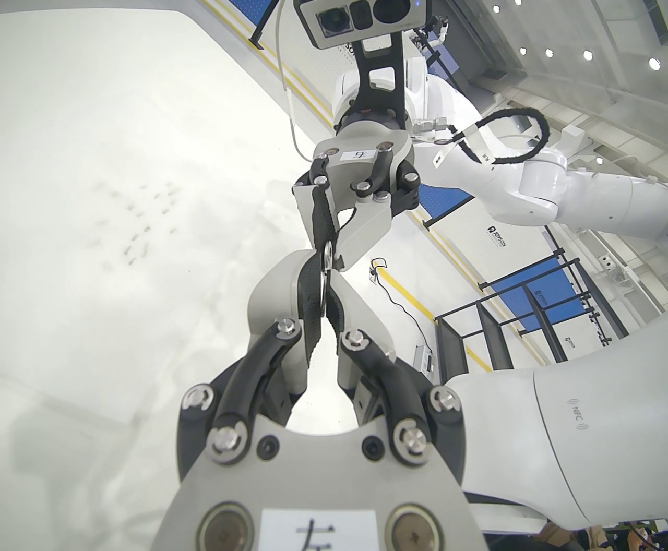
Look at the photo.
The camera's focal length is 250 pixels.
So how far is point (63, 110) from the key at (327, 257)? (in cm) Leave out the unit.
29.7
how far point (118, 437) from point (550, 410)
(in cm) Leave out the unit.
47.0
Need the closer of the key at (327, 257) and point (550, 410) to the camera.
key at (327, 257)
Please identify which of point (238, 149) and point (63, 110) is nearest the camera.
point (63, 110)
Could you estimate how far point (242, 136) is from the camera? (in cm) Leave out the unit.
39.4
